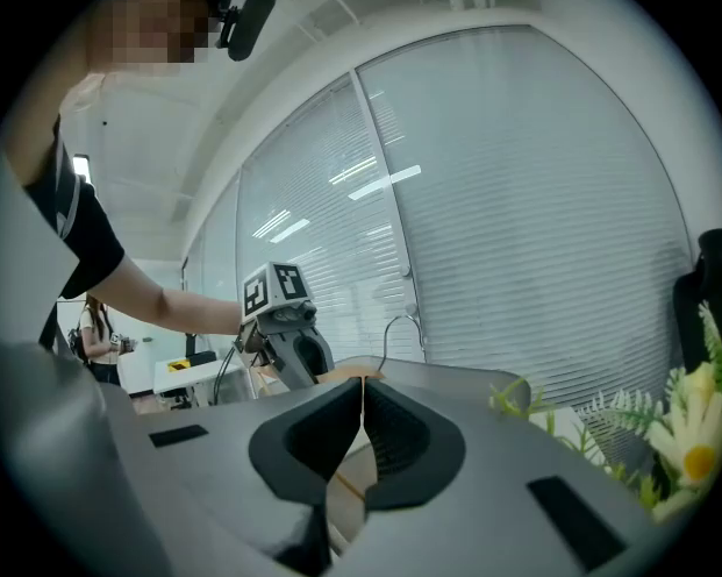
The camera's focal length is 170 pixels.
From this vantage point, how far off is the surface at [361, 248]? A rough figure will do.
Looks like 584 millimeters.
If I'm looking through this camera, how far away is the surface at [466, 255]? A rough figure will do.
I'd estimate 419 millimeters.
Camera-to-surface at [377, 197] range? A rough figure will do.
Its depth is about 551 millimeters.
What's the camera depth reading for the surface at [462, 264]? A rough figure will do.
426 millimeters from the camera.
